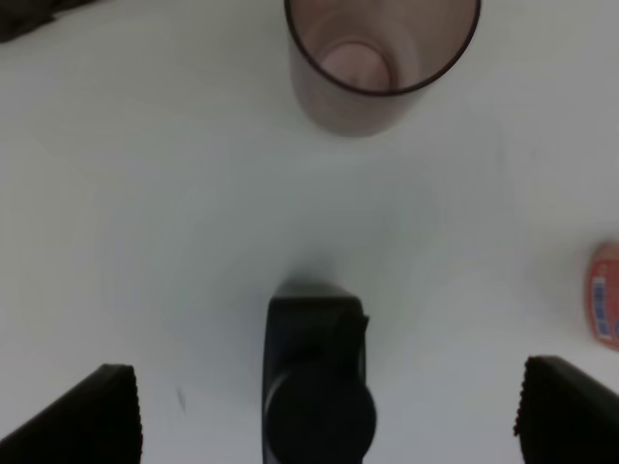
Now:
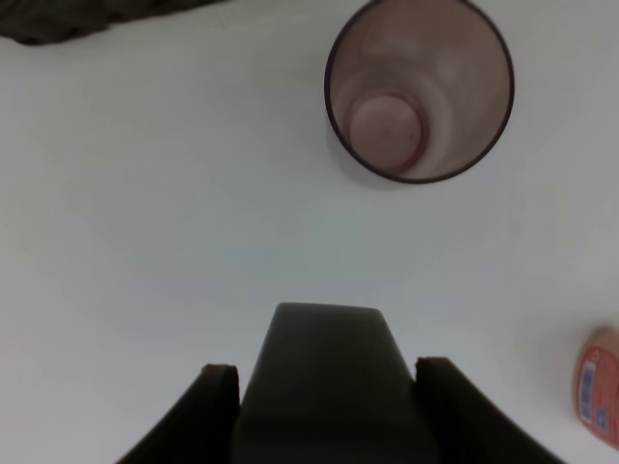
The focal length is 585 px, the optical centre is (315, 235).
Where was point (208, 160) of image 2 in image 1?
[178, 136]
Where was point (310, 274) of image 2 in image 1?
[302, 235]
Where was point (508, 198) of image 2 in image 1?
[488, 126]
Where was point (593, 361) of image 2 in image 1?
[601, 275]
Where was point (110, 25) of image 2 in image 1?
[56, 15]
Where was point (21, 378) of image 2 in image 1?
[18, 393]
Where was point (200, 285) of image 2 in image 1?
[190, 265]
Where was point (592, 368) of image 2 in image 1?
[602, 283]
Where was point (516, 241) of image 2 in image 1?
[504, 168]
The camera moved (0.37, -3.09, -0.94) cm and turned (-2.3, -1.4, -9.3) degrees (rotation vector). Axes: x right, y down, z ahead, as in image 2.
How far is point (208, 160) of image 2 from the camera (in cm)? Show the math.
In image 1: (178, 136)
Lens distortion: small
With the camera's turn undone = (178, 136) rotated by (2.3, 1.4, 9.3) degrees = (212, 93)
Shift in y = 93 - 160 = -67 px
Pixels from centre = 93 - 235 = -142 px
Depth = (focal length * move down - pixels from centre * move ahead) / shift = (585 * (-3.09) - (-142) * (-0.94)) / (-67) = (-1807.65 - 133.48) / (-67) = -1941.13 / (-67) = 29.0 cm
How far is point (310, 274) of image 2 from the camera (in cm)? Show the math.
In image 1: (302, 235)
Lens distortion: small
With the camera's turn undone = (302, 235) rotated by (2.3, 1.4, 9.3) degrees = (318, 211)
Shift in y = 211 - 274 = -63 px
Pixels from centre = 211 - 235 = -24 px
Depth = (focal length * move down - pixels from centre * move ahead) / shift = (585 * (-3.09) - (-24) * (-0.94)) / (-63) = (-1807.65 - 22.56) / (-63) = -1830.21 / (-63) = 29.1 cm
